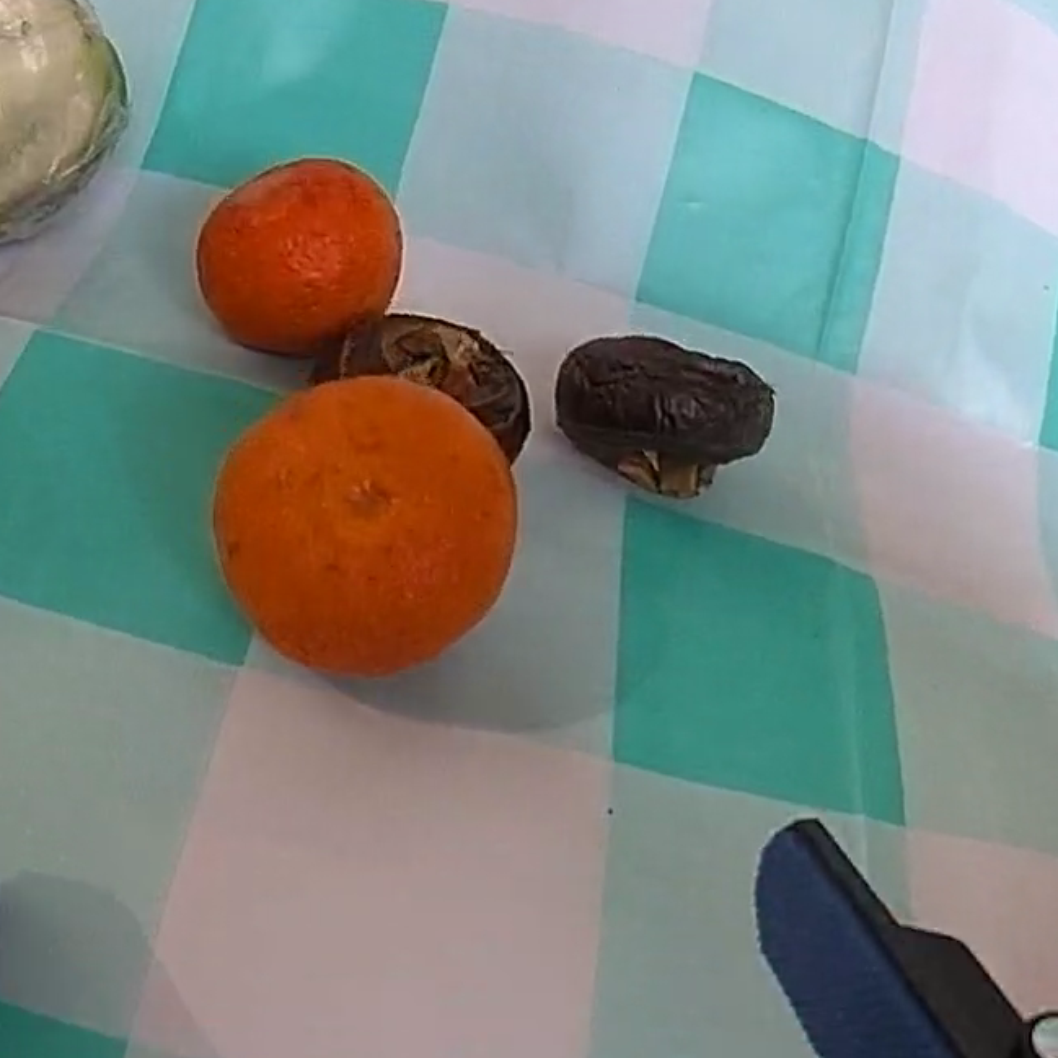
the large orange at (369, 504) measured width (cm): 4
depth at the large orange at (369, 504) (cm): 13
